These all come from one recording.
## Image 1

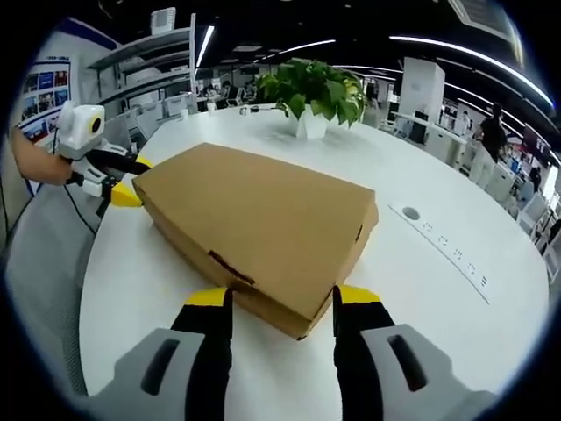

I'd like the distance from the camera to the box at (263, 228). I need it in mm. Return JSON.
{"result_mm": 135}
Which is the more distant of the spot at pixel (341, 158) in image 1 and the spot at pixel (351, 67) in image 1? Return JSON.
{"result": "spot at pixel (351, 67) in image 1"}
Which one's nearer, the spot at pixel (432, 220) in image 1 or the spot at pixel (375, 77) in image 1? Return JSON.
{"result": "spot at pixel (432, 220) in image 1"}
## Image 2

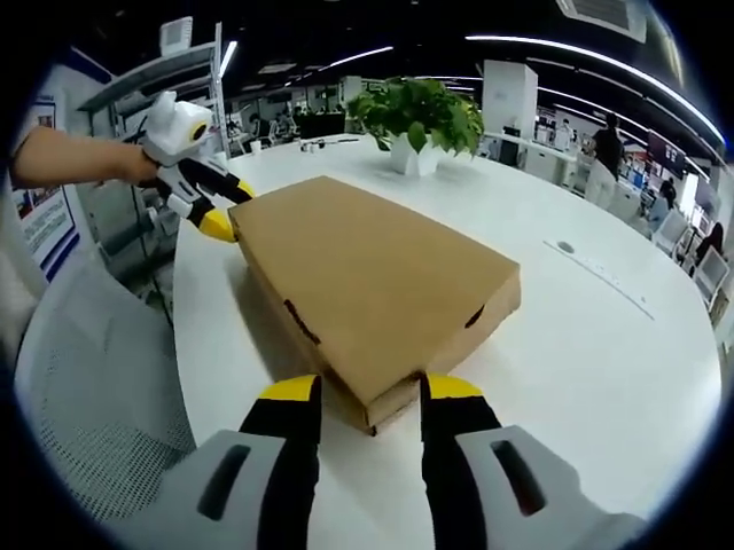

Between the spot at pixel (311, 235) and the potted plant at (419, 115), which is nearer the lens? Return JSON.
{"result": "spot at pixel (311, 235)"}
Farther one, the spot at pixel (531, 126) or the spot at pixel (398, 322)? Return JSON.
{"result": "spot at pixel (531, 126)"}
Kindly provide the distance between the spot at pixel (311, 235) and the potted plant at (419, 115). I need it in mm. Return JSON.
{"result_mm": 492}
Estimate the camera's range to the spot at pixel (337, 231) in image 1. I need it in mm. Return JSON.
{"result_mm": 130}
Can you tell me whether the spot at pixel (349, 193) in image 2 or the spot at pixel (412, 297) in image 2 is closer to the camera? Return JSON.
{"result": "spot at pixel (412, 297) in image 2"}
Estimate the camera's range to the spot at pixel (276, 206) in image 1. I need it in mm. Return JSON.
{"result_mm": 154}
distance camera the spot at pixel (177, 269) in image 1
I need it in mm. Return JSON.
{"result_mm": 203}
